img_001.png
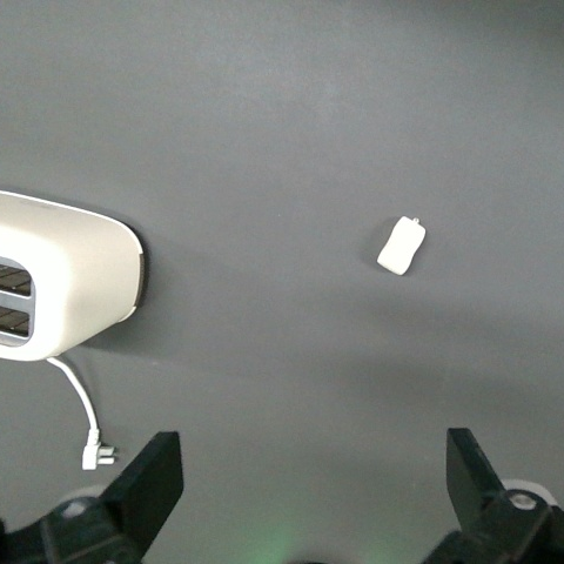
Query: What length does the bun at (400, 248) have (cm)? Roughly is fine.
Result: Roughly 7cm
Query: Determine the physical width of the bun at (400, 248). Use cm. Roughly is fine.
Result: Roughly 4cm
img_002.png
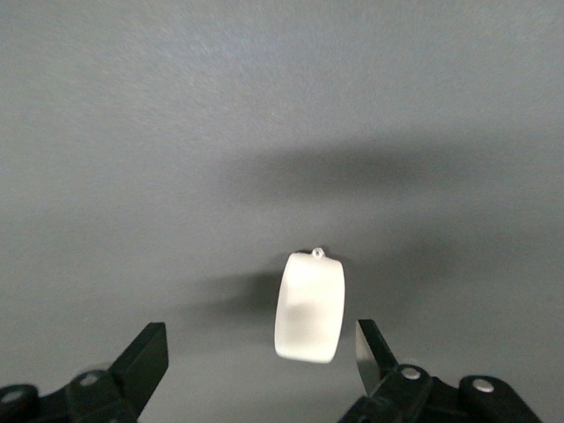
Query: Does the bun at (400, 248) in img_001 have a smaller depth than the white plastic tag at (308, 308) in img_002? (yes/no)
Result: No
